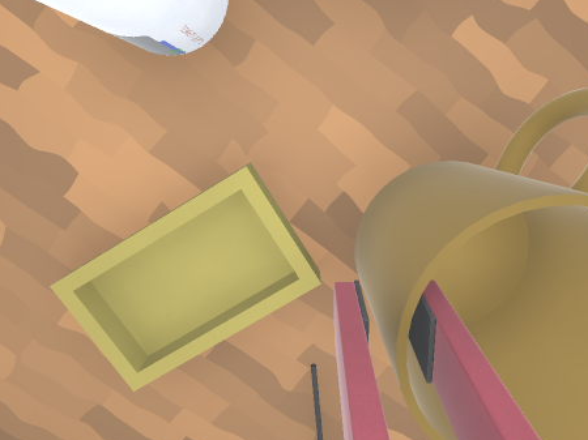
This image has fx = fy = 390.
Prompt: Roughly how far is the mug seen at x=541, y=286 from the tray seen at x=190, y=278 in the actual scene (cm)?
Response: Just about 16.8 centimeters.

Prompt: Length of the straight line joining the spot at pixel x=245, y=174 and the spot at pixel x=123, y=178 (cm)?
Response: About 6.3 centimeters, straight-line.

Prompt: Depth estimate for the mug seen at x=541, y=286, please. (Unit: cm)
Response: I'd estimate 17.9 centimeters.

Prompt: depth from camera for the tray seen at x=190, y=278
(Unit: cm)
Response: Roughly 19.9 centimeters.

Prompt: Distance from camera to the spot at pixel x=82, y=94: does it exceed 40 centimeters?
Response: no

